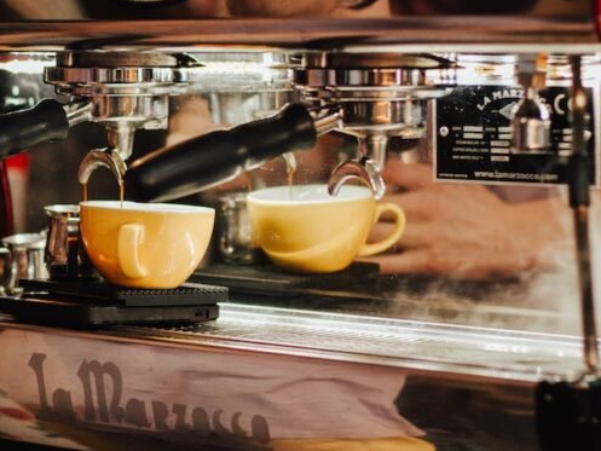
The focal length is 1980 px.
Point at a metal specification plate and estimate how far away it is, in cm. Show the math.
Pixel: (492, 137)
Endpoints: (435, 134), (595, 142)
Span in the image = sqrt((595 - 435)^2 + (142 - 134)^2) = 160 px
Physical span: about 12.0 cm
Depth = focal length * physical span / span in the image = 1980 * 12.0 / 160 = 148.5 cm
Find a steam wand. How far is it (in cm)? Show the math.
Pixel: (581, 218)
Endpoints: (573, 56), (590, 377)
Span in the image = sqrt((590 - 573)^2 + (377 - 56)^2) = 321 px
Physical span: about 20.3 cm
Depth = focal length * physical span / span in the image = 1980 * 20.3 / 321 = 125.2 cm
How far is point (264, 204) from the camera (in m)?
1.574
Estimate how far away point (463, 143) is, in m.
1.496
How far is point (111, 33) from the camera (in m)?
1.359
